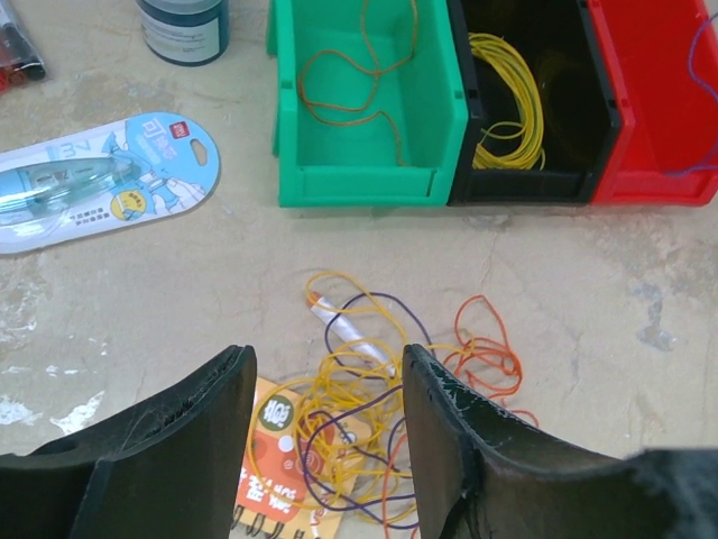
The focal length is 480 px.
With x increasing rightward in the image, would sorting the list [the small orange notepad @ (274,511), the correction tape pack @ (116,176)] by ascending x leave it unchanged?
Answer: no
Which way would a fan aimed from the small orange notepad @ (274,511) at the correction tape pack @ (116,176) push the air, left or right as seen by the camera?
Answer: left
